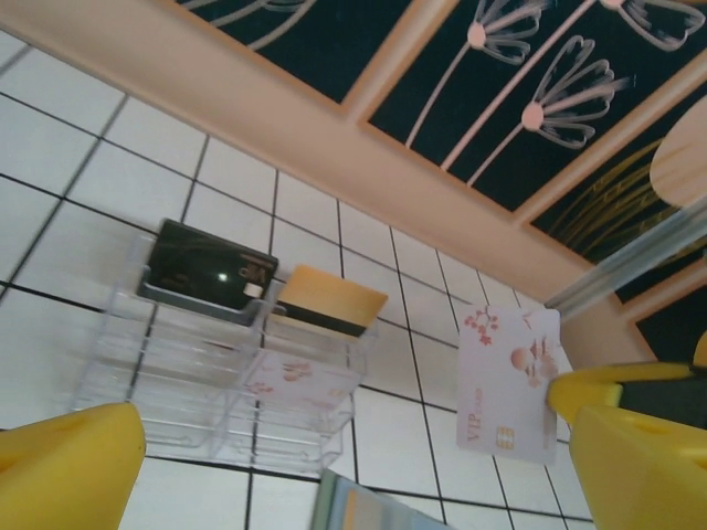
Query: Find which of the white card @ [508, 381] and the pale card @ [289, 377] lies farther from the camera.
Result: pale card
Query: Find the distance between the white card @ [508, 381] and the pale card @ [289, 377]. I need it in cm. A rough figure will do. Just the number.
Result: 17
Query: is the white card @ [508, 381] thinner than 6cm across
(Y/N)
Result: Y
